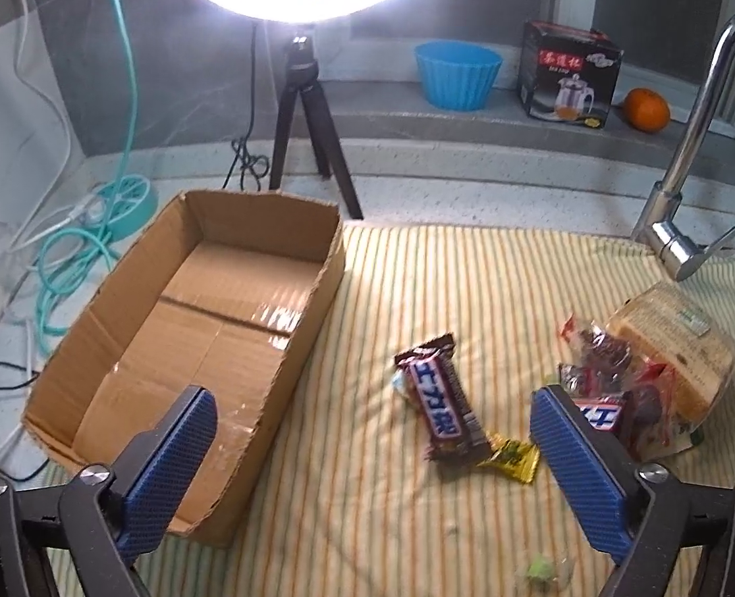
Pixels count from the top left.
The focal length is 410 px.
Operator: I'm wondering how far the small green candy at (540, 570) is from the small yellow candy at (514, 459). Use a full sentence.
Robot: The actual distance between the small yellow candy at (514, 459) and the small green candy at (540, 570) is close to 0.080 m.
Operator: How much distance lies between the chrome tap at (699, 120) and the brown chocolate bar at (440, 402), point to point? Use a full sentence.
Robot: The brown chocolate bar at (440, 402) lies at a distance from the chrome tap at (699, 120) of about 0.343 m.
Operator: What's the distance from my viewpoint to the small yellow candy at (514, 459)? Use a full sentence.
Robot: The small yellow candy at (514, 459) sits 0.241 m from the camera.
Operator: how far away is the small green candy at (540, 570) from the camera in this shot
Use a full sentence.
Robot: The camera is separated from the small green candy at (540, 570) by 0.194 m.
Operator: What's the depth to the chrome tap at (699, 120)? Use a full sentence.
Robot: The chrome tap at (699, 120) has a depth from the camera of 0.250 m.
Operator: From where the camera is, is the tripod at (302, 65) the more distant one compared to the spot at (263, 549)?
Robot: yep
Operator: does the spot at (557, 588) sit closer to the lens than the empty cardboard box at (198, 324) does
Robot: yep
